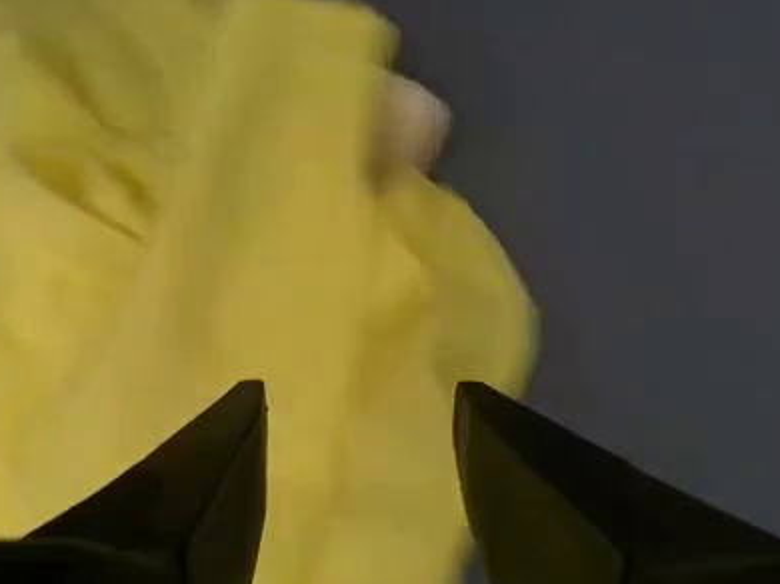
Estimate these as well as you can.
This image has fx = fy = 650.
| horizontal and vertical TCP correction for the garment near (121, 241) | 6 cm to the left and 0 cm up |
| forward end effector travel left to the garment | 10 cm |
